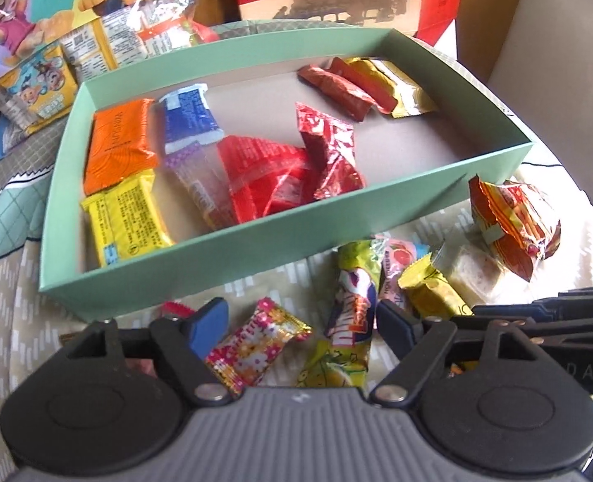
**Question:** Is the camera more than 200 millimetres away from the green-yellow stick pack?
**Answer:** no

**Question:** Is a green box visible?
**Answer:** yes

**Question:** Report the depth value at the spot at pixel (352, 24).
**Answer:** 435 millimetres

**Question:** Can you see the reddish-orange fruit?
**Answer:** no

